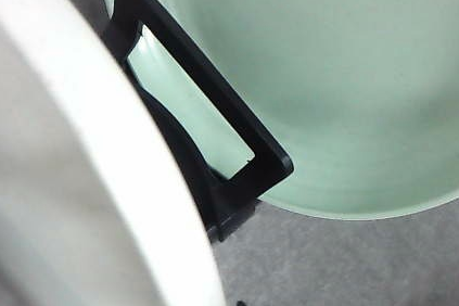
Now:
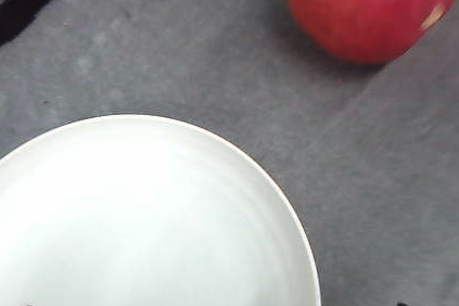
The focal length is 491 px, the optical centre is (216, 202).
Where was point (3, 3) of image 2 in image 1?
out of view
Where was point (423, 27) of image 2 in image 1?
out of view
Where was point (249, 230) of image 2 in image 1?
out of view
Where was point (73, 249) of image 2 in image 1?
out of view
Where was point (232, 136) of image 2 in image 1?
out of view
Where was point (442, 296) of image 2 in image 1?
out of view
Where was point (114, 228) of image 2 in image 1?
out of view
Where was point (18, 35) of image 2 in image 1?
out of view
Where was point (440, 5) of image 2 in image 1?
out of view
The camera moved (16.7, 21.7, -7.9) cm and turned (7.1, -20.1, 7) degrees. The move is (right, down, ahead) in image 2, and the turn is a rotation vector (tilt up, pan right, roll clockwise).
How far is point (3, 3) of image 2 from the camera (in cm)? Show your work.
Same point in image 1: out of view, so can't triangulate
Estimated depth ≈ 30.3 cm
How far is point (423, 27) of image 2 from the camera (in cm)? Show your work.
Same point in image 1: out of view, so can't triangulate
Estimated depth ≈ 22.8 cm
